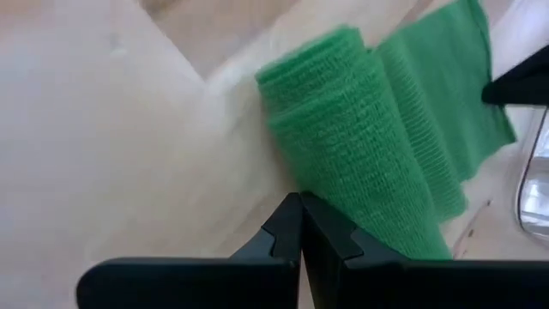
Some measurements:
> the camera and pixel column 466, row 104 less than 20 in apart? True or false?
true
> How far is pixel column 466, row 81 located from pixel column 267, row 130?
5.2 in
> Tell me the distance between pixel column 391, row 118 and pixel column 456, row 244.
4.7 in
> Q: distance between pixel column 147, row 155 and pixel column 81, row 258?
1.5 in
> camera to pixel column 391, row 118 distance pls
4.2 in
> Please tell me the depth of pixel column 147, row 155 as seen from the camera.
3.6 in
